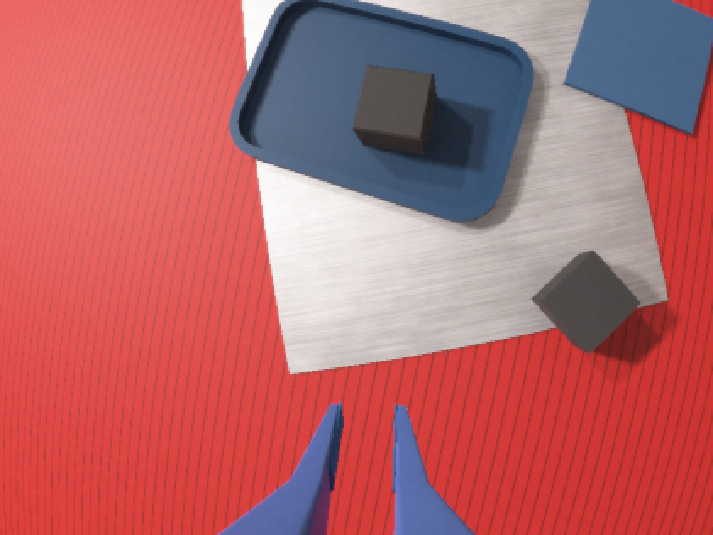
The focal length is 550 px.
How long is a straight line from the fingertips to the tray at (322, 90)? approx 288 mm
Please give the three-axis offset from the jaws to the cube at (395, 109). It's 3 mm to the right, 51 mm up and 220 mm forward.
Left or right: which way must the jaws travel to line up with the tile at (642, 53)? Right for the tile at (642, 53).
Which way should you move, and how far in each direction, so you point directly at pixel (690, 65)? Approximately 220 mm to the right and 84 mm up.
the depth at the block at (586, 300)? The depth is 309 mm.
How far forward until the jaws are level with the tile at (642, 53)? 267 mm from the fingertips.
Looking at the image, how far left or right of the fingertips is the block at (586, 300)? 115 mm to the right or so.
